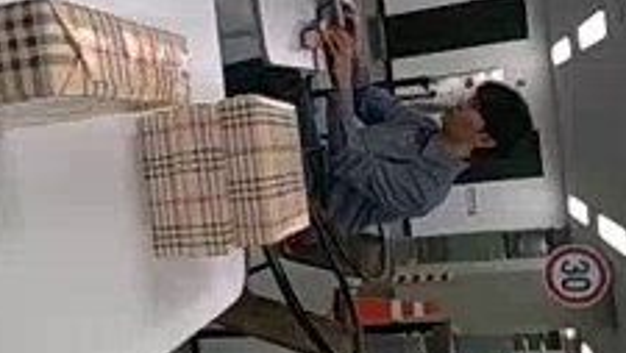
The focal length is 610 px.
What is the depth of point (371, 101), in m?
2.115
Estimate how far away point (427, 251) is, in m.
10.697
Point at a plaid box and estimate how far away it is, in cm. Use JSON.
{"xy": [223, 165], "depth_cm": 41.6}
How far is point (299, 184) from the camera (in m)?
0.488
